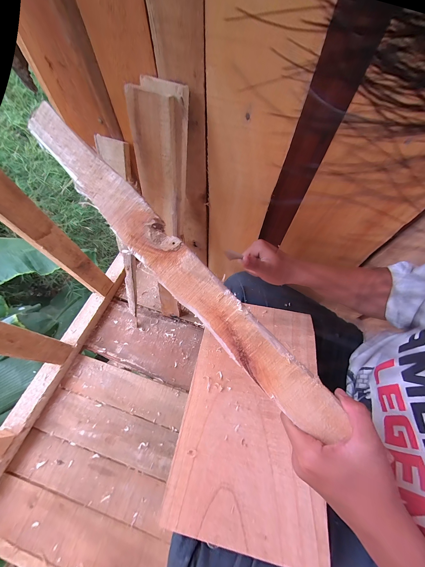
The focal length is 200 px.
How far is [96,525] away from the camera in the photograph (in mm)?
426

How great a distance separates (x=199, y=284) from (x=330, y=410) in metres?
0.19

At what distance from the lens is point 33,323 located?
1552mm

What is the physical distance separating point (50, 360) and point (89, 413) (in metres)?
0.16

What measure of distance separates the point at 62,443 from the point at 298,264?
65.7 cm

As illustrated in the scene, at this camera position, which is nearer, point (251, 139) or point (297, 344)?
point (251, 139)

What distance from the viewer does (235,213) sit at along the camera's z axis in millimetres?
413

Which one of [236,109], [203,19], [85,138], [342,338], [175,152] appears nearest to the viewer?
[203,19]

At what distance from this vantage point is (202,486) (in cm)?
27.4

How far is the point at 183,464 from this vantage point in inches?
11.22

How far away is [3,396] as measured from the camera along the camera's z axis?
3.020 ft

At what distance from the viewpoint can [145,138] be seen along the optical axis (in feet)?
0.93

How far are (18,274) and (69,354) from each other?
3.023 ft

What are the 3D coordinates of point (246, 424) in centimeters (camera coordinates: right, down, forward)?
(5.2, 21.4, 30.9)

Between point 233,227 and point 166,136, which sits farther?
point 233,227

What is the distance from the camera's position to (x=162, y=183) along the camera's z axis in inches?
12.68

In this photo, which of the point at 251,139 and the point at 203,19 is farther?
the point at 251,139

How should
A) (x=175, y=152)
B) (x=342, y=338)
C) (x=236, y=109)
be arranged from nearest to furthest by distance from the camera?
(x=236, y=109) < (x=175, y=152) < (x=342, y=338)

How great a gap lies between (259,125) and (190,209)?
0.21m

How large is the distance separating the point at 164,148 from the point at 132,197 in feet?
0.38

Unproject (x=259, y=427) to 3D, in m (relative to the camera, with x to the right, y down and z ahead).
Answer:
(0.070, 0.216, 0.307)

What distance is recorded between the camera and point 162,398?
1.745ft

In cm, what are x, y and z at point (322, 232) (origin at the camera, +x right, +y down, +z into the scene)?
(21.8, -10.1, 40.4)
